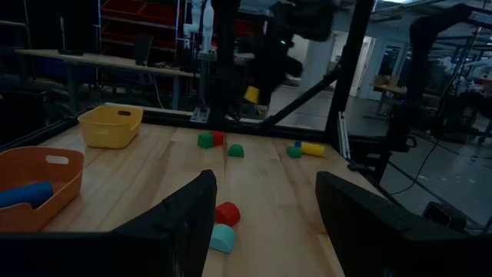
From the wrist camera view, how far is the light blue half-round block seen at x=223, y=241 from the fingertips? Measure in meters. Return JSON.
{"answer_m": 0.233}
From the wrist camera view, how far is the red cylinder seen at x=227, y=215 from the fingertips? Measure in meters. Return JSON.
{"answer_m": 0.269}
